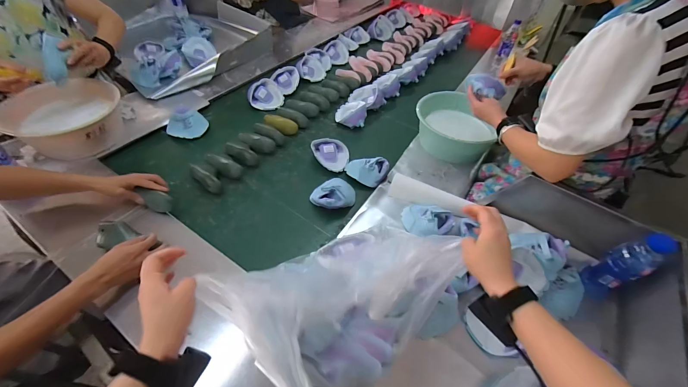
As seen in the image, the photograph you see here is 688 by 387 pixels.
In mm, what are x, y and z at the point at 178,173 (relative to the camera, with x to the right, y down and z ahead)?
(-535, -66, 934)

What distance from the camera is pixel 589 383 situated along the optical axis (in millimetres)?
295

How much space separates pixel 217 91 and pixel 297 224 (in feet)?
2.465

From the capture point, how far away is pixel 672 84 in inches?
21.40

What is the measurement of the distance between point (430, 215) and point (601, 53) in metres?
0.471

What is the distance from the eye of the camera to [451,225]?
2.472 feet

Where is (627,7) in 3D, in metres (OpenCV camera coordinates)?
(0.523, -0.342, 0.533)

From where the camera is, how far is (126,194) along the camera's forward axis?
77.8 cm

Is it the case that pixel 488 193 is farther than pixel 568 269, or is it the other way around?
pixel 488 193

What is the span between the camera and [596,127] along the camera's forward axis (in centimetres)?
54.7

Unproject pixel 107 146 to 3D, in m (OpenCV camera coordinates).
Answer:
(-0.758, -0.150, 0.926)

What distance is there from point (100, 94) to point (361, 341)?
3.550 feet

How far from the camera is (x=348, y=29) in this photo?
5.600ft

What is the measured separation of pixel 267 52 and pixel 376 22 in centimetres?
74.2

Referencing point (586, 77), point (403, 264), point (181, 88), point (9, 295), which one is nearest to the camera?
point (403, 264)

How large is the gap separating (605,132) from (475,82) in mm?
396

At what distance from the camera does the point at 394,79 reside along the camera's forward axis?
1297 mm

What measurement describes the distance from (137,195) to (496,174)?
1.046 m

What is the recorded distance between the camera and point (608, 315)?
2.220ft

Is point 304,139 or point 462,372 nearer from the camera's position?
point 462,372

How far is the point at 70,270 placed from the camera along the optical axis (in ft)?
2.322

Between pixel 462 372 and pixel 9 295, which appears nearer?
pixel 462 372

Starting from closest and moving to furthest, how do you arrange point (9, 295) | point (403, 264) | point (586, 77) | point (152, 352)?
point (152, 352)
point (403, 264)
point (586, 77)
point (9, 295)
